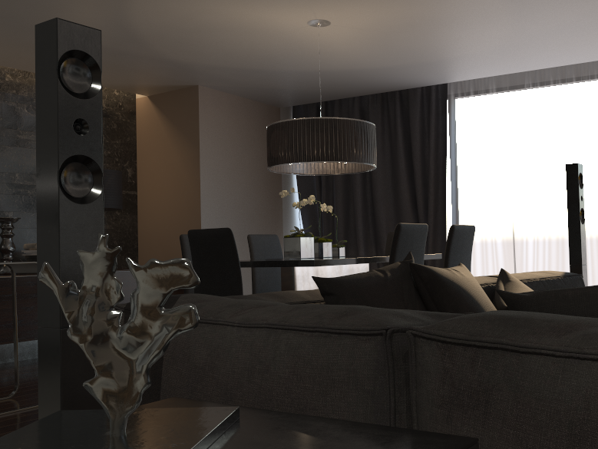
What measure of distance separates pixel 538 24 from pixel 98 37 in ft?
14.3

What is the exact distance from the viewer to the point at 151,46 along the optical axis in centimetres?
567

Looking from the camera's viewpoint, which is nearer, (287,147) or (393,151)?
(287,147)

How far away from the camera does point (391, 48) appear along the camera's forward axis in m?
5.65

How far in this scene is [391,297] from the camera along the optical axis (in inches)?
85.2

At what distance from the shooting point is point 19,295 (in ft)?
19.0

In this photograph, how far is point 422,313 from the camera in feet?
4.43

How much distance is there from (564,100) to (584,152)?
1.93 feet

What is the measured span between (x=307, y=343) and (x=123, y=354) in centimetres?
46

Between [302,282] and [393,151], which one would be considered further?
[393,151]

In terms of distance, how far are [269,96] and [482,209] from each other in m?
2.61

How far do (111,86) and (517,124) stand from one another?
4.13 m

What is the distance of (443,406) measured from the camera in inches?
42.0

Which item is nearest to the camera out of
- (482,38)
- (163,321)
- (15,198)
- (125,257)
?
(163,321)

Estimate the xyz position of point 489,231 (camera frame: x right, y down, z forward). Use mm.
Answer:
(2022, 74, 7007)

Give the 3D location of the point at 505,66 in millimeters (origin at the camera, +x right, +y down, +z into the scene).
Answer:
(1939, -1494, 6160)

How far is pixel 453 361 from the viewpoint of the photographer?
3.51 feet

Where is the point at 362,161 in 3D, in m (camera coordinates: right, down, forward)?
(0.45, -0.44, 4.70)

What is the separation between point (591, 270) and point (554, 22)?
2644mm

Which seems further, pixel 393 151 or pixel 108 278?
pixel 393 151

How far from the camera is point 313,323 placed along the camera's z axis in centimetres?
138

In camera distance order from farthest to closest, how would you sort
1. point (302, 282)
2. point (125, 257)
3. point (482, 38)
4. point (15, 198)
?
point (125, 257), point (15, 198), point (482, 38), point (302, 282)

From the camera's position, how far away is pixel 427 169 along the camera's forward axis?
23.9 ft
